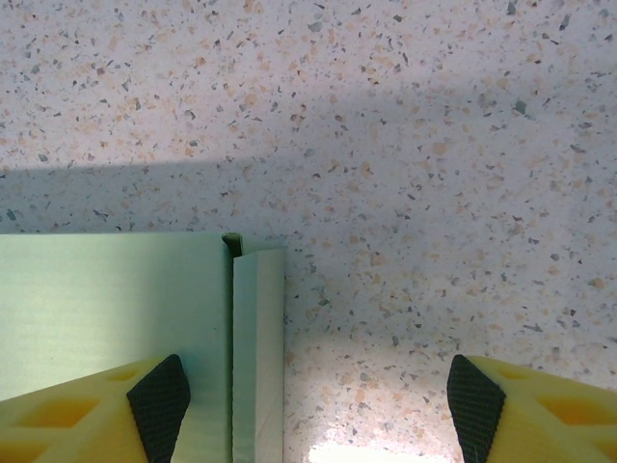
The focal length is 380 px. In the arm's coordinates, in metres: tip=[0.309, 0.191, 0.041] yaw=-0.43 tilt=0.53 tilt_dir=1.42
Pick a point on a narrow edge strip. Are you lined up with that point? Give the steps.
Narrow edge strip: at (258, 357)
Spot straight below the gripper: (331, 343)
Offset right in the picture ≈ -0.020 m
Offset up in the picture ≈ 0.000 m
Picture right, in the arm's axes = (cos(yaw), sin(yaw)) = (cos(-0.43), sin(-0.43)) = (0.909, -0.417)
Picture up, in the arm's axes = (-sin(yaw), cos(yaw)) = (0.417, 0.909)
Move = offset right * picture right + offset up * picture up = -0.020 * (0.909, -0.417) + 0.000 * (0.417, 0.909) = (-0.018, 0.008) m
Target = tip + move = (0.309, 0.191) + (-0.018, 0.008) = (0.291, 0.199) m
Distance to move = sqrt((-0.018)^2 + 0.008^2) = 0.01970 m
Lined up (within 0.02 m)? 0.01970 < 0.02, so yes
